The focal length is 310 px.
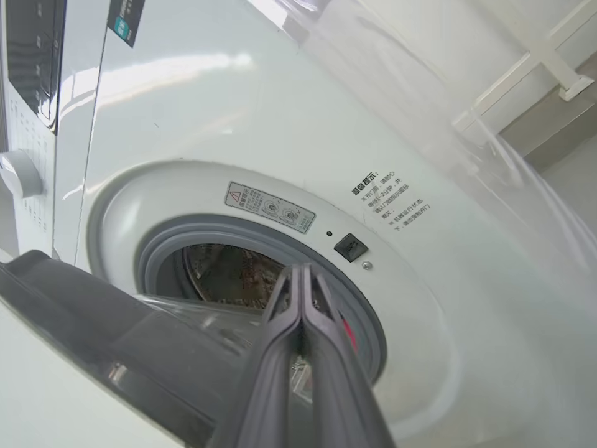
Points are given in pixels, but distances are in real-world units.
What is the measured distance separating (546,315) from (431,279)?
0.08 meters

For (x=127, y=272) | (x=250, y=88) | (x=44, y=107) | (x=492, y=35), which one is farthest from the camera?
(x=492, y=35)

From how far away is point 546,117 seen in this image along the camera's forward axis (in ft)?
2.75

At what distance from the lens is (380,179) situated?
0.20 meters

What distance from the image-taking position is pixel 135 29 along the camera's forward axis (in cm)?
19.2

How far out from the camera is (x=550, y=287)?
0.671 feet

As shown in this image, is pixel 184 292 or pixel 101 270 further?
pixel 184 292

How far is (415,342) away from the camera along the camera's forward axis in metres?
0.30

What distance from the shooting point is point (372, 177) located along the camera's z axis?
201 millimetres

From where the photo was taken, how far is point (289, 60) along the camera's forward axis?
0.17 metres

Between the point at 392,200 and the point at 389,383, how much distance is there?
253mm

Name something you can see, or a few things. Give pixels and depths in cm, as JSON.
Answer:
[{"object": "control knob", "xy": [20, 174], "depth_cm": 30.2}, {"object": "washing machine", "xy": [242, 112], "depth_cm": 20.2}]

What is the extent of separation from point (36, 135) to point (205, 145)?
0.20 meters

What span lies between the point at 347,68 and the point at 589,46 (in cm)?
106.8

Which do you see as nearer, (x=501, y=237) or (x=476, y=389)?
(x=501, y=237)

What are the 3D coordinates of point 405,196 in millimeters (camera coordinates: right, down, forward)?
(70, -18, 201)

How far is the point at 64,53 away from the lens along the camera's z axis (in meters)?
0.22

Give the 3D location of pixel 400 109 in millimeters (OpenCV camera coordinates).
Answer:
(71, -80, 213)
